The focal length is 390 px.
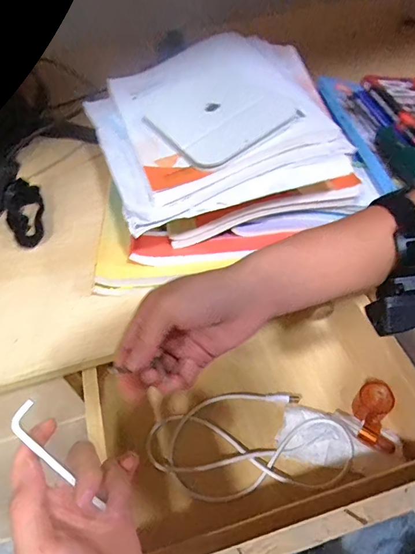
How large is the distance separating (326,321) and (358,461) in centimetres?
17.5

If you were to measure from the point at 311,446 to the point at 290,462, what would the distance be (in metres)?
0.031

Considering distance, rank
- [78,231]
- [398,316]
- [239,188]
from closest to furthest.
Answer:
[398,316] < [239,188] < [78,231]

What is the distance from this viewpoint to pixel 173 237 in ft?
1.328

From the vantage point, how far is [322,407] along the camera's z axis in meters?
0.477

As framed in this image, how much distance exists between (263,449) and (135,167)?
34.0 centimetres

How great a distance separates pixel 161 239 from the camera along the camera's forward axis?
40.8 cm

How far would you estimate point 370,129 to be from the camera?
1.599 feet

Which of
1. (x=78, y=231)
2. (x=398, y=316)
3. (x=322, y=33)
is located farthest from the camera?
(x=322, y=33)

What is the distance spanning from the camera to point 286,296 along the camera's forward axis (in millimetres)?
307

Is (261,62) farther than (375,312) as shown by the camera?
Yes

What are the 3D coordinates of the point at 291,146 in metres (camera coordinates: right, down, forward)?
(0.077, -0.121, 0.362)

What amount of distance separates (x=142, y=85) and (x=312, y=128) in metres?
0.236

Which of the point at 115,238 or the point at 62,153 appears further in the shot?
the point at 62,153

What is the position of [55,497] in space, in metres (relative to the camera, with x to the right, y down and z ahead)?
(-0.109, 0.157, 0.279)

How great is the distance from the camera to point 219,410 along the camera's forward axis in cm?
47.5

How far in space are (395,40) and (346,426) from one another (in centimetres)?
71.7

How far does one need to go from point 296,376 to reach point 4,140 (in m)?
0.576

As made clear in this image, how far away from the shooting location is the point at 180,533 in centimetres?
40.9

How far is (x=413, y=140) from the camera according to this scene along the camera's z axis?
45.2cm

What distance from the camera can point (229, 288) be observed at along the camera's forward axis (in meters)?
0.283

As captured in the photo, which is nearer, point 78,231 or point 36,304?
point 36,304

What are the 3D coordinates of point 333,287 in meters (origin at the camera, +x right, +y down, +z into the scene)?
(0.100, 0.008, 0.310)
